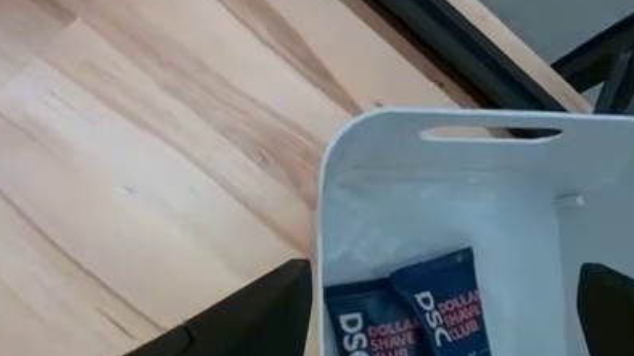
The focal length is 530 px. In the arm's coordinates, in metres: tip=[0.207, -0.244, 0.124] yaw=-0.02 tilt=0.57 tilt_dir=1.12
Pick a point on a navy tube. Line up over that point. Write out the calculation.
Navy tube: at (375, 327)
Spot straight below the gripper: (343, 280)
Gap right in the picture ≈ 0.014 m
Gap up in the picture ≈ -0.021 m
Picture right, in the arm's axes = (cos(yaw), sin(yaw)) = (cos(-0.02), sin(-0.02)) = (1.000, -0.020)
Picture up, in the arm's axes = (-sin(yaw), cos(yaw)) = (0.020, 1.000)
Move = gap right × picture right + gap up × picture up = 0.014 × (1.000, -0.020) + (-0.021) × (0.020, 1.000) = (0.014, -0.021) m
New position = tip + move = (0.207, -0.244) + (0.014, -0.021) = (0.221, -0.265) m
Length of the move = √(0.014² + (-0.021)²) = 0.025 m
Lined up already (within 0.02 m)? 0.025 ≥ 0.02, so no
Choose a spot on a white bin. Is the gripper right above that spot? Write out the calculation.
White bin: at (562, 200)
Spot straight below the gripper: (343, 280)
Gap right in the picture ≈ 0.108 m
Gap up in the picture ≈ 0.039 m
Picture right, in the arm's axes = (cos(yaw), sin(yaw)) = (cos(-0.02), sin(-0.02)) = (1.000, -0.020)
Picture up, in the arm's axes = (-sin(yaw), cos(yaw)) = (0.020, 1.000)
Move = gap right × picture right + gap up × picture up = 0.108 × (1.000, -0.020) + 0.039 × (0.020, 1.000) = (0.109, 0.037) m
New position = tip + move = (0.207, -0.244) + (0.109, 0.037) = (0.316, -0.207) m
Length of the move = √(0.109² + 0.037²) = 0.115 m
Lined up (within 0.02 m)? 0.115 ≥ 0.02, so no
